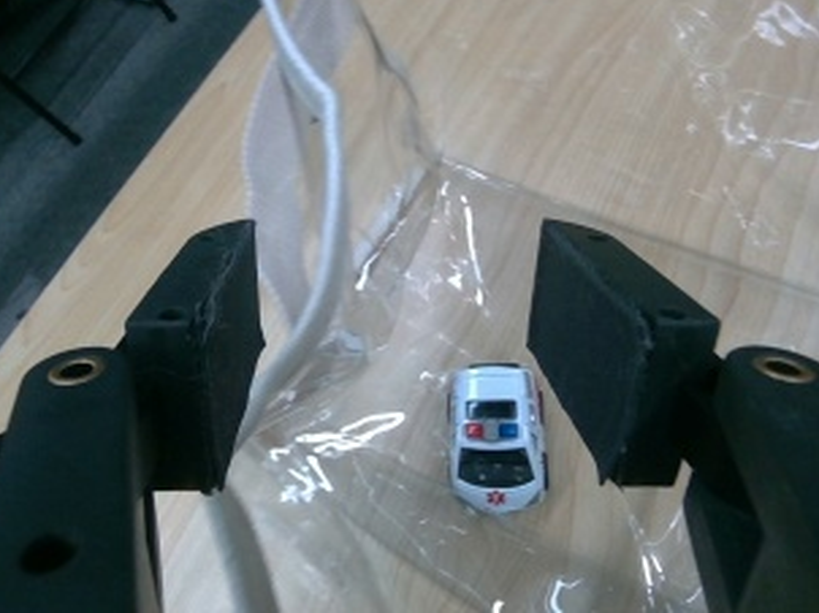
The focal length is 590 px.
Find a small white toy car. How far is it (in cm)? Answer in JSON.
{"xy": [497, 470], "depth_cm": 24.2}
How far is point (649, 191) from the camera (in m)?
0.304
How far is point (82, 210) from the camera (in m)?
1.320
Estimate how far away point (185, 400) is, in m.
0.079
